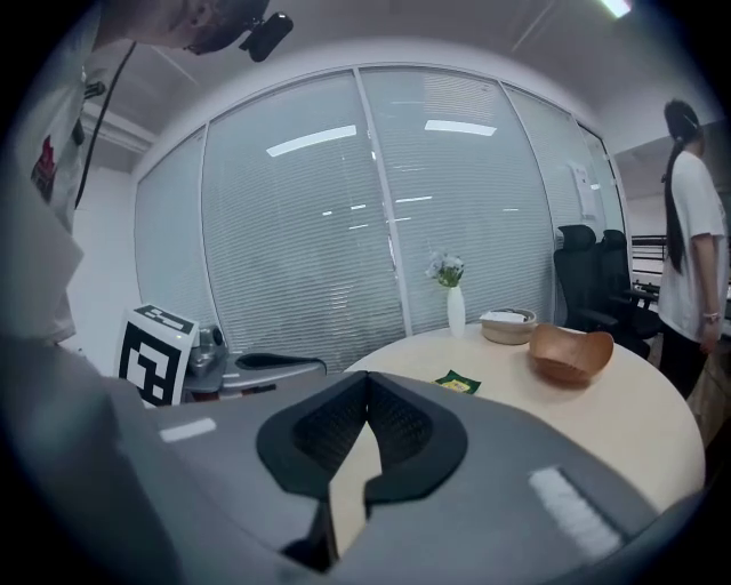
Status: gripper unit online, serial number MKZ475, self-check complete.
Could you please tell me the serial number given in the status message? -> The serial number is MKZ475.
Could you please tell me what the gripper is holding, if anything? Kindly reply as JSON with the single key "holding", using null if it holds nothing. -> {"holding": null}
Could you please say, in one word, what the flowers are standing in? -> Vase
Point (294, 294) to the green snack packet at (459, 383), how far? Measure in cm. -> 79.7 cm.
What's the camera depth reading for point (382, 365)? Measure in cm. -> 58.8 cm.
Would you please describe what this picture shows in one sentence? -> A dark gripper faces a round table with a brown bowl, a basket, a green packet and a white vase of flowers, in an office with glass walls and people nearby.
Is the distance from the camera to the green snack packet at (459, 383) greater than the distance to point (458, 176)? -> No.
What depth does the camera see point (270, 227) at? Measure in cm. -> 80.0 cm.
